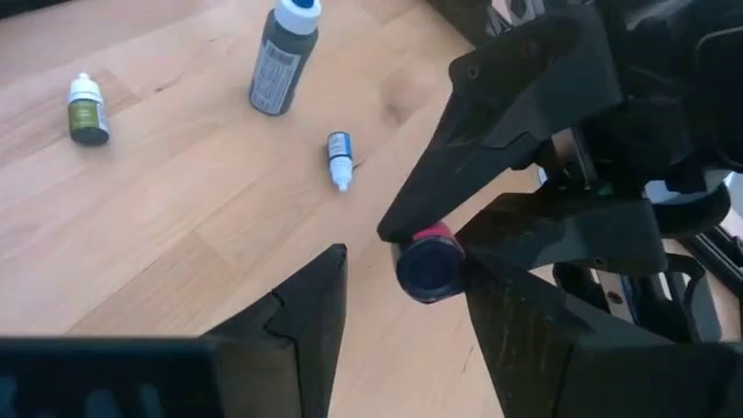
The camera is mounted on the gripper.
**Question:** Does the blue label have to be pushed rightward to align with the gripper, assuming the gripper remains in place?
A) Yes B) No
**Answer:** A)

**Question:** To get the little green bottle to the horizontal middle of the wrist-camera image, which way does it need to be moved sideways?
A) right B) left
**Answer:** A)

